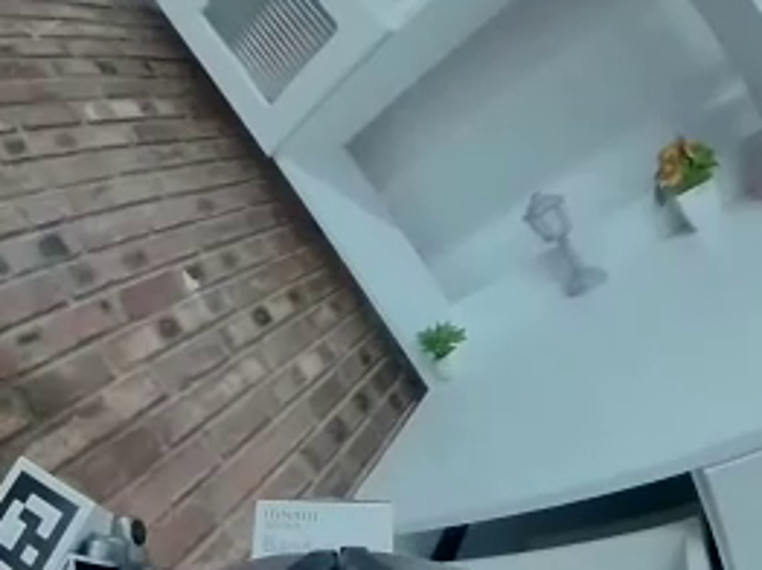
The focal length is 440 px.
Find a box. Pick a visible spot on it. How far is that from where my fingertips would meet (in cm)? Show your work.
Where the fingertips would meet: pixel (311, 543), depth ≈ 10.7 cm
Box: pixel (318, 527), depth ≈ 25.4 cm
Forward = object depth - fingertip depth = 25.4 - 10.7 = 14.7 cm
Right of the fingertips ≈ -0.5 cm
Down from the fingertips ≈ 6.3 cm
Straight-line distance = √(forward² + right² + down²) = √(14.7² + (-0.5)² + 6.3²) = 16.0 cm
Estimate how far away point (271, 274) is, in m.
0.805
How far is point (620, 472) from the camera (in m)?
0.293
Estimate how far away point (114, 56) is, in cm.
74.2
